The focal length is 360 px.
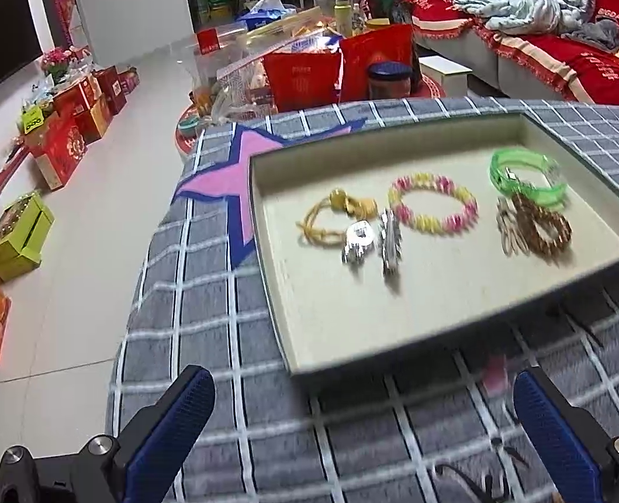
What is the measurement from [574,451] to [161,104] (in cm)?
272.7

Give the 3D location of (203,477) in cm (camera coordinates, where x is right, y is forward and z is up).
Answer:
(-6.2, 16.3, -12.0)

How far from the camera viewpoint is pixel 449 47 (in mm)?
1659

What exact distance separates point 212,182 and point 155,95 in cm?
267.4

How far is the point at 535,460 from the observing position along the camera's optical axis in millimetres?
137

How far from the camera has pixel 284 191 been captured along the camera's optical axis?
0.320 metres

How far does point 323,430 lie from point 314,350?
0.050 m

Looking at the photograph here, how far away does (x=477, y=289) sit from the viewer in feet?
0.708

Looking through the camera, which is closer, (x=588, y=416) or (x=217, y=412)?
(x=588, y=416)

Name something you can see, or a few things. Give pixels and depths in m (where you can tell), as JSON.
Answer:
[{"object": "gold cord bracelet", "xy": [331, 216]}, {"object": "shallow tray", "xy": [449, 292], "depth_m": 0.218}, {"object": "green bangle", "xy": [526, 175]}, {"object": "jar", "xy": [389, 79], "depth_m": 0.674}, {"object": "brown bead bracelet", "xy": [541, 228]}, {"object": "pink-and-yellow bead bracelet", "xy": [433, 205]}]

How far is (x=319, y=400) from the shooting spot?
18.6 centimetres

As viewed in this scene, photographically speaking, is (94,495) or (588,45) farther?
(588,45)

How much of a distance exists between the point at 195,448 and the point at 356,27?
1.166 m

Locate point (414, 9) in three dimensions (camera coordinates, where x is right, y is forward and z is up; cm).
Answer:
(60.8, 188.2, 158.1)

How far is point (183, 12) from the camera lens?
3595mm

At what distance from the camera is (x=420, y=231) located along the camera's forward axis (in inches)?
10.16

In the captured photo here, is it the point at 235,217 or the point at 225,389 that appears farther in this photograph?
the point at 235,217

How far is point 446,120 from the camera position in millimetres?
321
